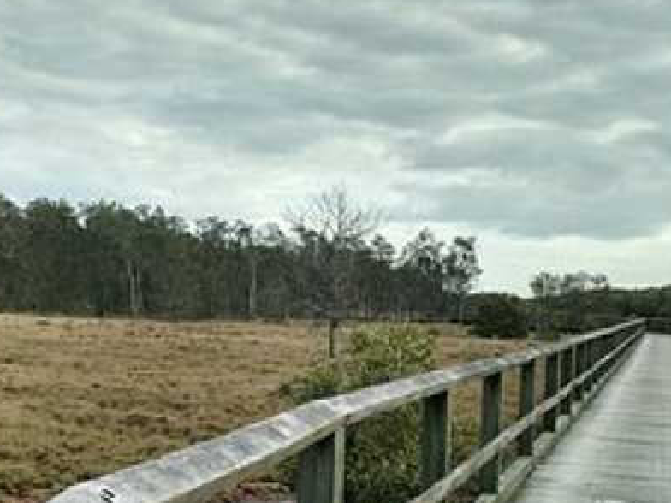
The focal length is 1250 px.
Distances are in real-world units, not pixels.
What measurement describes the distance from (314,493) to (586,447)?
9632 millimetres

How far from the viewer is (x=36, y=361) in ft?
167

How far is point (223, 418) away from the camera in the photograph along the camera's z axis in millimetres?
34893

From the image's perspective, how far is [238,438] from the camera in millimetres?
3314

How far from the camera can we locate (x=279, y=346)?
6630cm

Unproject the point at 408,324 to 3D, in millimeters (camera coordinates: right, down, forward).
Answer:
(1335, 1350, 23078)

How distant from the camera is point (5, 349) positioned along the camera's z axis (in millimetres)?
55617

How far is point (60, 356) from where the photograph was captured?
54410 mm

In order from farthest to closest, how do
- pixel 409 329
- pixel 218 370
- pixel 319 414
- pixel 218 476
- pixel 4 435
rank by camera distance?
pixel 218 370 > pixel 4 435 > pixel 409 329 > pixel 319 414 > pixel 218 476

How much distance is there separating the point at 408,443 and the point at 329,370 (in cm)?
340

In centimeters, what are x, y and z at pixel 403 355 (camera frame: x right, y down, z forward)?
(109, 168, 2025)

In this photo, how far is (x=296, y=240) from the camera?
56.3 metres

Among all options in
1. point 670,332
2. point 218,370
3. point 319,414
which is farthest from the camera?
point 670,332

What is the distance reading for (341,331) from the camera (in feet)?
203

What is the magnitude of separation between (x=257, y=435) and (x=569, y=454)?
9580 mm

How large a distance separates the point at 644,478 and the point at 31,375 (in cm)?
3687

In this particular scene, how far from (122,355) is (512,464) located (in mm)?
49369

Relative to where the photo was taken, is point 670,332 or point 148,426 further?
point 670,332

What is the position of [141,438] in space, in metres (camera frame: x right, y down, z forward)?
(-4.97, 4.80, 31.60)

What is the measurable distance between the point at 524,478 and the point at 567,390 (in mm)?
4620

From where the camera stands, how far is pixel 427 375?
5.96 meters

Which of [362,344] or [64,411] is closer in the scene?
[362,344]
